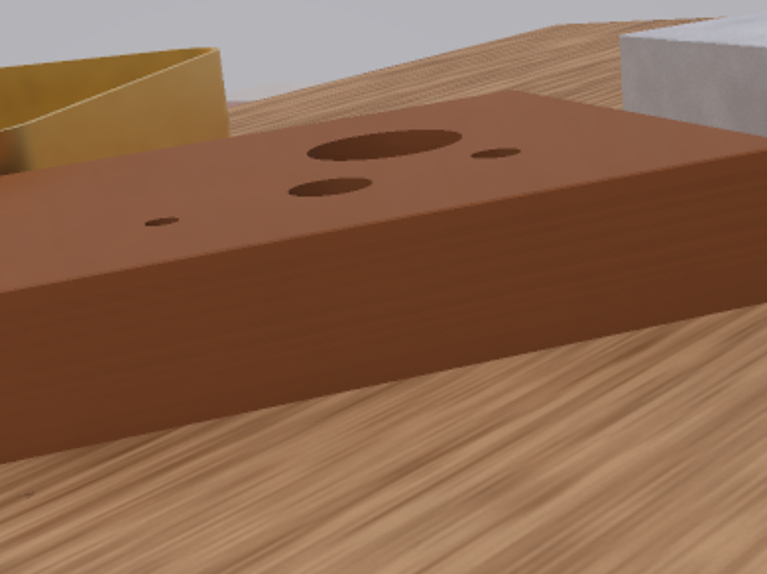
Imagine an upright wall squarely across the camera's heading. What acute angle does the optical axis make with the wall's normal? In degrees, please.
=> approximately 15 degrees
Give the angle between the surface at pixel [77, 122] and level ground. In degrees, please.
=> approximately 90 degrees
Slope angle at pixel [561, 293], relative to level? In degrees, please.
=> approximately 90 degrees
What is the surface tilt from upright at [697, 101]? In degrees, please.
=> approximately 0 degrees
